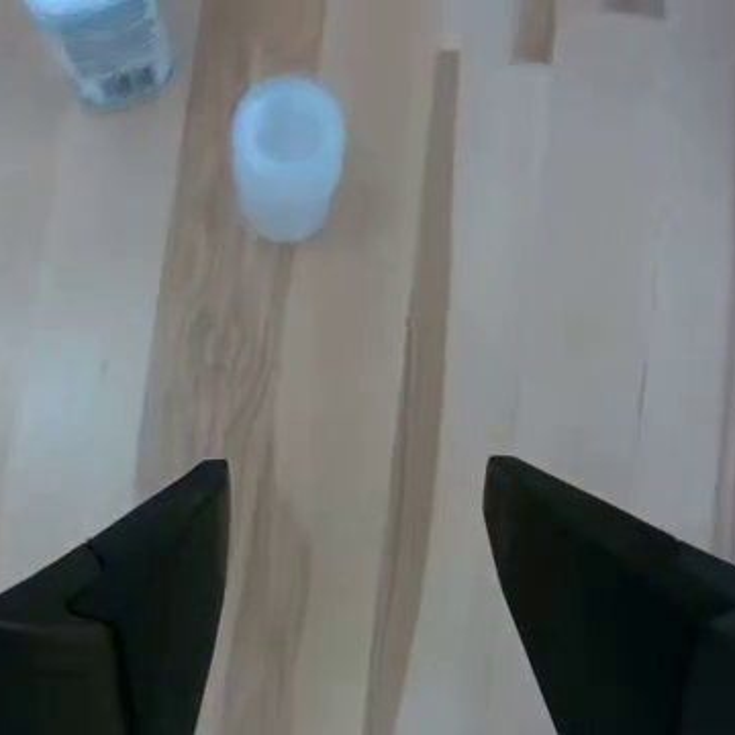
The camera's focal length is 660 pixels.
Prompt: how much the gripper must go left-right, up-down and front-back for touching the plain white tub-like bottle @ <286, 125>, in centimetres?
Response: left by 1.3, up by 5.8, forward by 9.9

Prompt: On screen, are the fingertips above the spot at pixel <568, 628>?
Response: yes

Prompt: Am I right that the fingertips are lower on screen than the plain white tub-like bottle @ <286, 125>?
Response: yes

